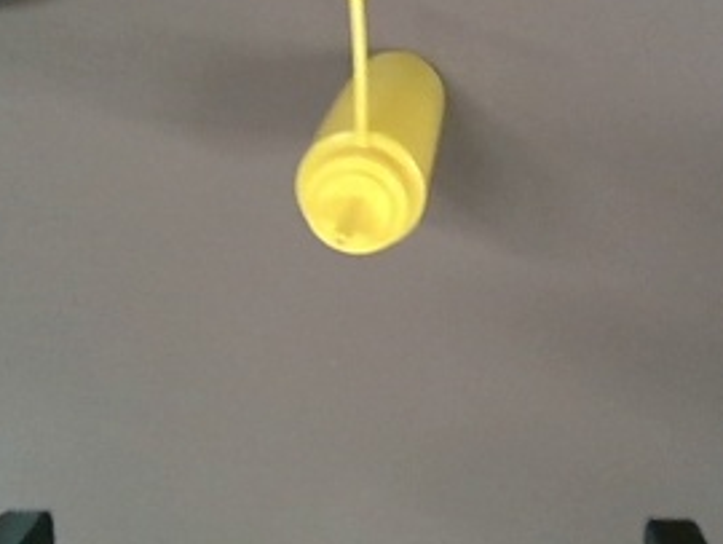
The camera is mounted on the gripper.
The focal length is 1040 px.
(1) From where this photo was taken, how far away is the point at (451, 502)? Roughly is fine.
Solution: 60 cm.
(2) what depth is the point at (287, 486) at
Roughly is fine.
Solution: 61 cm.
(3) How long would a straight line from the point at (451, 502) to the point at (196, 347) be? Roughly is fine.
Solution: 17 cm.
